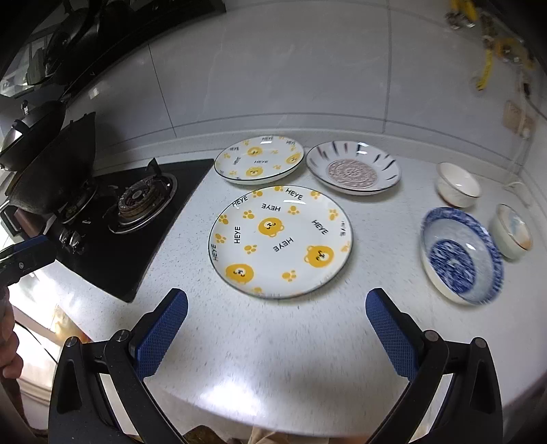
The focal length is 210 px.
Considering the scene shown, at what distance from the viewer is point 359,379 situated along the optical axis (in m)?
0.177

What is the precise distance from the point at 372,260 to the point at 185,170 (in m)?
0.468

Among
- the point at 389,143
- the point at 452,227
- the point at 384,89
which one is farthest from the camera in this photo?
the point at 389,143

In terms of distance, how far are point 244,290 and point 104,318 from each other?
268 millimetres

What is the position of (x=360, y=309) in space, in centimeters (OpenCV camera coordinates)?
(10.7, 9.9, 23.4)

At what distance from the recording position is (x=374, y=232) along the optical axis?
0.308m

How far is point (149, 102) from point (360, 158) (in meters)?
0.619

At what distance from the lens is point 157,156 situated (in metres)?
0.597

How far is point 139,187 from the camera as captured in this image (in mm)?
440

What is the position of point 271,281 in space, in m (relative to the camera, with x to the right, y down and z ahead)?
(-0.005, 0.066, 0.265)

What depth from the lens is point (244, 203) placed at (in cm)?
34.7

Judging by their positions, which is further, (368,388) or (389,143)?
(389,143)

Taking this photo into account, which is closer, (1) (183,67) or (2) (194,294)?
(2) (194,294)

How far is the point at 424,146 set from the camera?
0.412m

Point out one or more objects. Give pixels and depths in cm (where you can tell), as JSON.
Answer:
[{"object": "blue patterned bowl", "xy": [461, 254]}, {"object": "black gas hob", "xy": [136, 212], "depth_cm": 38.9}, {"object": "dark wok", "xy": [54, 167]}]

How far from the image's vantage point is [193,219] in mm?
375

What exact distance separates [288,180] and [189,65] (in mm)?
402

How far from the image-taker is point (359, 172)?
40.9cm
